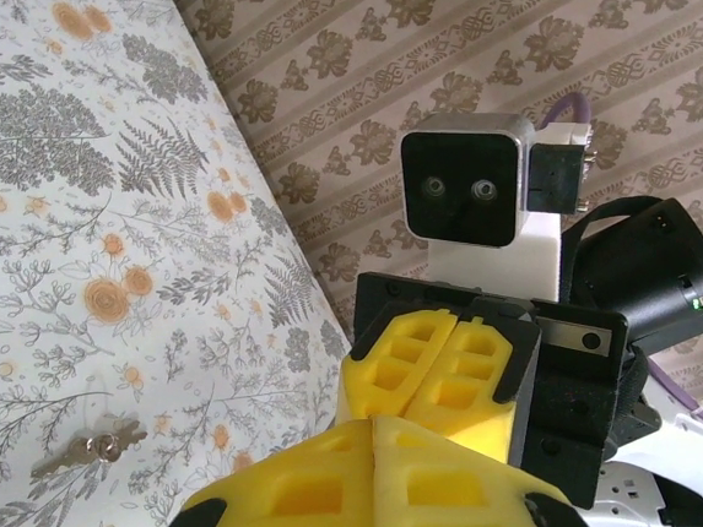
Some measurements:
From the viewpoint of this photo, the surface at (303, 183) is 75.6 cm away.
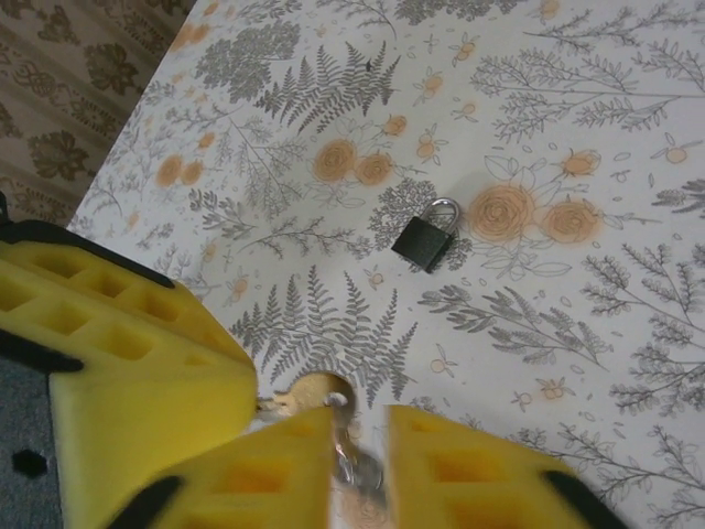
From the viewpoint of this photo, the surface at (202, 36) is 53.7 cm away.
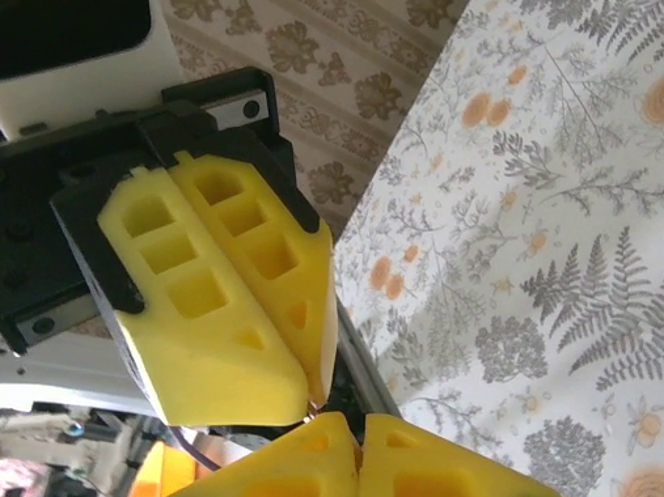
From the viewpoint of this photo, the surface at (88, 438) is 127.5 cm away.
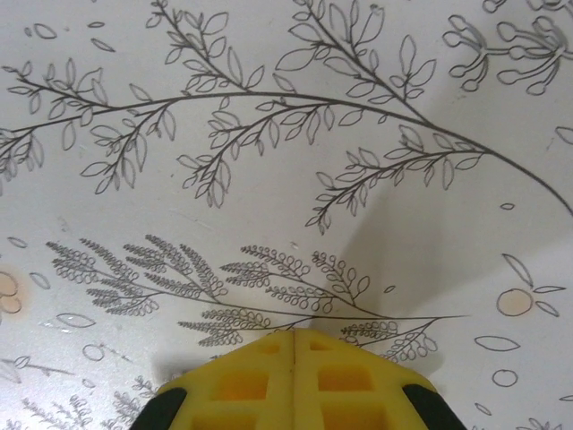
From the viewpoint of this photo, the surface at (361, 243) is 8.7 cm away.
